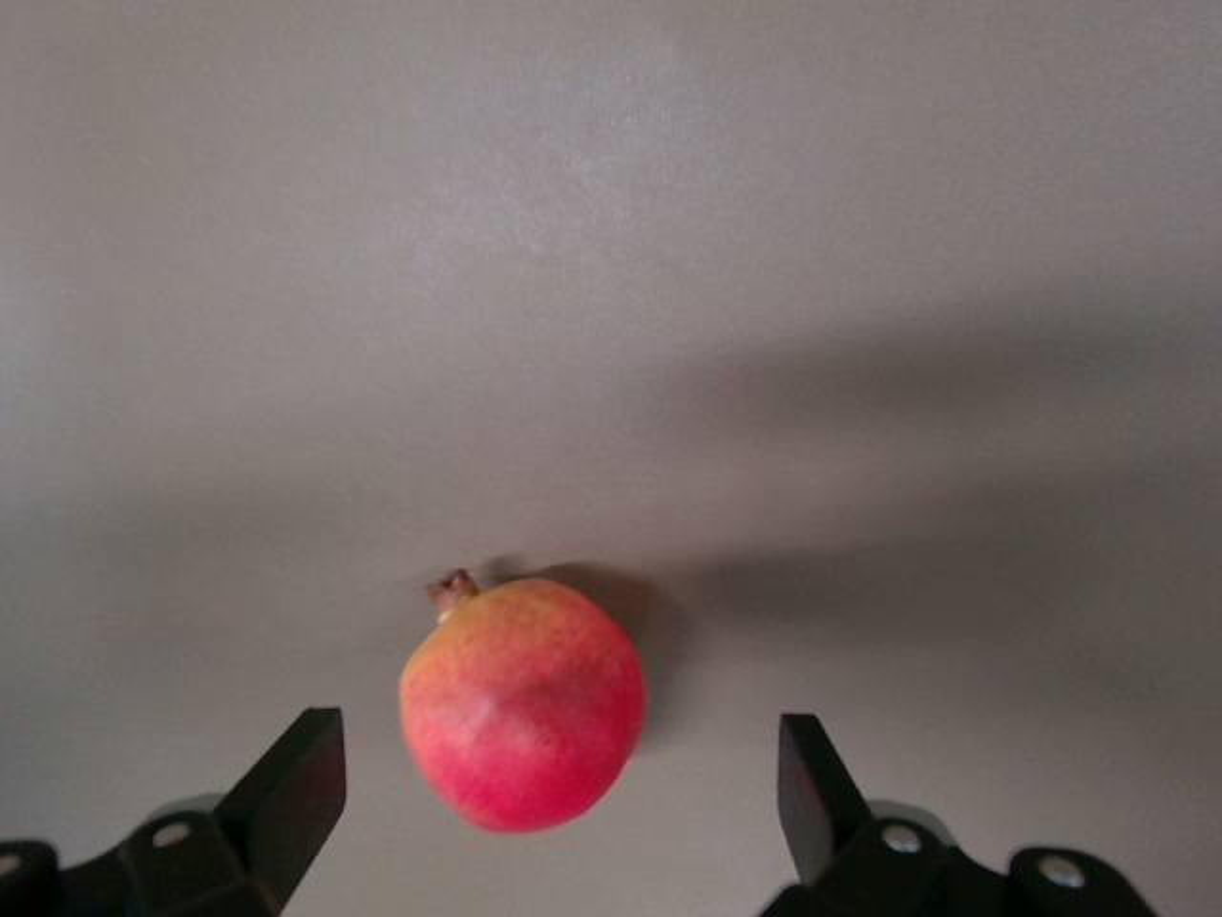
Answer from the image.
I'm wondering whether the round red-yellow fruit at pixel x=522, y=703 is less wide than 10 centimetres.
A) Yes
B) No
A

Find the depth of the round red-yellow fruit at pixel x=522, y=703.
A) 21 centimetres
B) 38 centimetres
A

